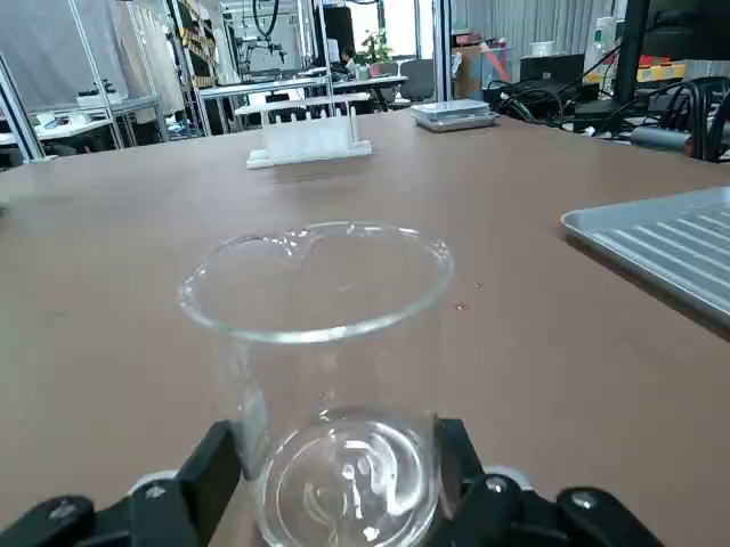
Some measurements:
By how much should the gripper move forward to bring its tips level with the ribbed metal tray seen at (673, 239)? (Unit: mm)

190 mm

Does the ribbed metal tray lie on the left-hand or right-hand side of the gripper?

Right

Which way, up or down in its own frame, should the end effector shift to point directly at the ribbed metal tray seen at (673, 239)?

Up

